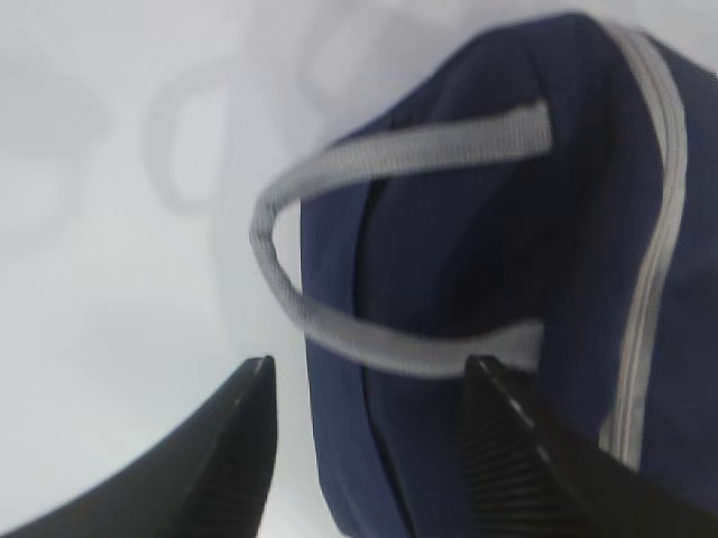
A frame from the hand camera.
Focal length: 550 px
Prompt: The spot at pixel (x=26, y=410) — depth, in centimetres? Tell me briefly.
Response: Measured from the camera, the spot at pixel (x=26, y=410) is 36.9 cm away.

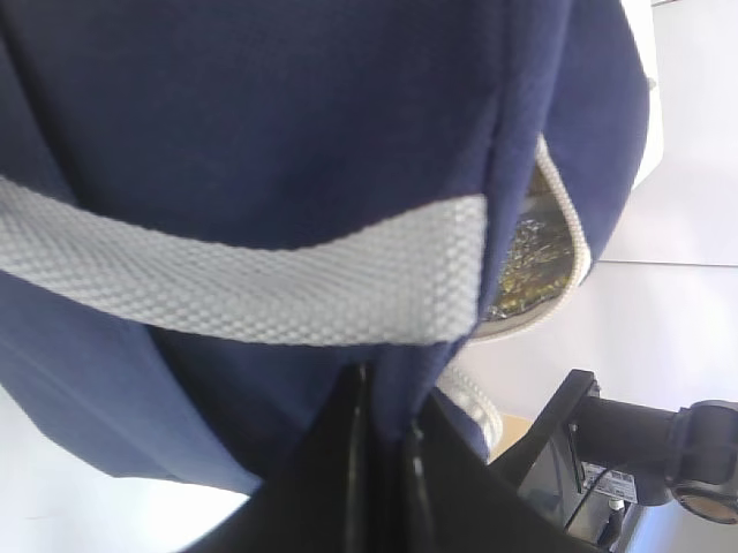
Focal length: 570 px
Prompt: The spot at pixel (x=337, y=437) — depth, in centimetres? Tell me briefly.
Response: Measured from the camera, the spot at pixel (x=337, y=437) is 8.7 cm away.

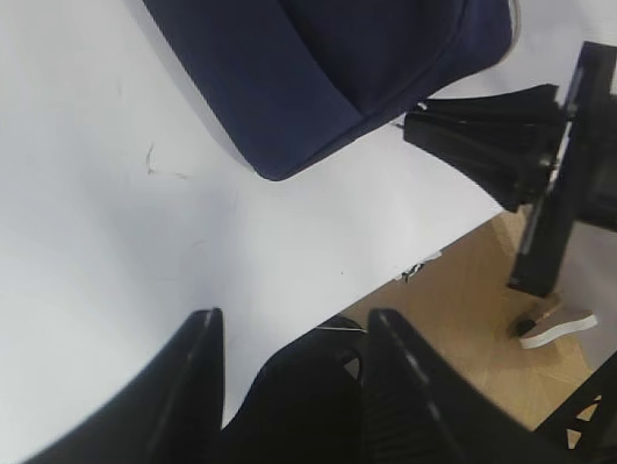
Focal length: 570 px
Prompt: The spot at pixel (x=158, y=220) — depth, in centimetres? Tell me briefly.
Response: Measured from the camera, the spot at pixel (x=158, y=220) is 38.3 cm away.

